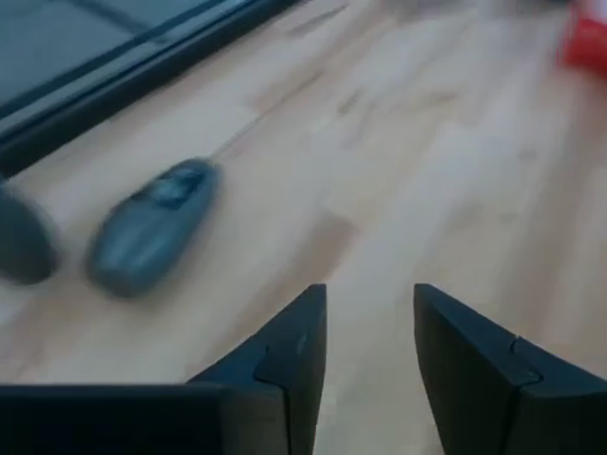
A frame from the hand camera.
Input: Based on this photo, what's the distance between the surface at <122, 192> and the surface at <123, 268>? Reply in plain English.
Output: The distance from the surface at <122, 192> to the surface at <123, 268> is 10 centimeters.
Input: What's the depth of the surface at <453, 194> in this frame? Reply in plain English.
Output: The z-distance from the camera to the surface at <453, 194> is 30 centimeters.
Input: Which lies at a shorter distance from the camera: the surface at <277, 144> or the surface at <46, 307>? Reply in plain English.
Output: Between the surface at <46, 307> and the surface at <277, 144>, the nearer to the camera turns out to be the surface at <46, 307>.
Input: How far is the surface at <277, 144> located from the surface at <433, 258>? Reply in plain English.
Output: The vector from the surface at <277, 144> to the surface at <433, 258> has a length of 15 centimeters.
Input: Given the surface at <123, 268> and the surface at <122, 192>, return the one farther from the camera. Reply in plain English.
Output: Depth comparison of the surface at <123, 268> and the surface at <122, 192>: the farther is the surface at <122, 192>.
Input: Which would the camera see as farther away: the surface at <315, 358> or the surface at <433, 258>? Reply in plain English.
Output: Comparing the surface at <315, 358> with the surface at <433, 258>, the object at greater depth is the surface at <433, 258>.
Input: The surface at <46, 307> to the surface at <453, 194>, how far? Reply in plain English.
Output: The distance of the surface at <46, 307> from the surface at <453, 194> is about 28 centimeters.
